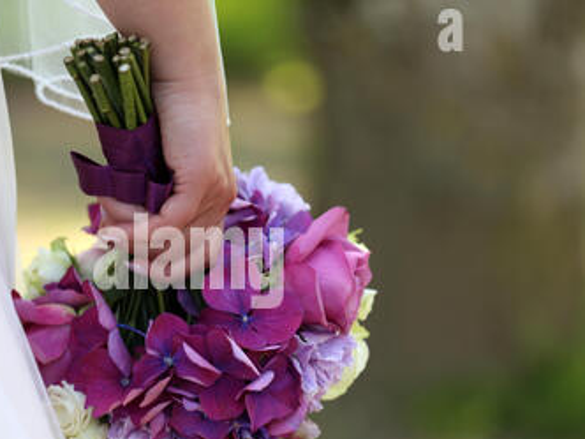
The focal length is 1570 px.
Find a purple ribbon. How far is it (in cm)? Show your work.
Location: (127, 166)
Edge pixels: (71, 156), (171, 175)
Apparent span = √((171 − 71)² + (175 − 156)²) = 102 px
Actual span ≈ 6.4 cm
Distance from the camera = focal length × actual span / apparent span = 1570 × 6.4 / 102 = 98.5 cm
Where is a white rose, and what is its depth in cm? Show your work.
Location: (351, 369)
Edge pixels: (333, 399), (363, 328)
Apparent span = √((363 − 333)² + (399 − 328)²) = 77 px
Actual span ≈ 5.2 cm
Distance from the camera = focal length × actual span / apparent span = 1570 × 5.2 / 77 = 106.0 cm
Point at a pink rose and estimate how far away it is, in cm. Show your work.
Location: (328, 272)
Edge pixels: (325, 214), (332, 330)
Apparent span = √((332 − 325)² + (330 − 214)²) = 116 px
Actual span ≈ 7.6 cm
Distance from the camera = focal length × actual span / apparent span = 1570 × 7.6 / 116 = 102.9 cm
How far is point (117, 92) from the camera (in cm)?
96.5
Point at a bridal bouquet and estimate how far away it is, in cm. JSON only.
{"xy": [192, 327], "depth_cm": 100.2}
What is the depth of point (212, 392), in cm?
98.9
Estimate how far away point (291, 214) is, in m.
1.07
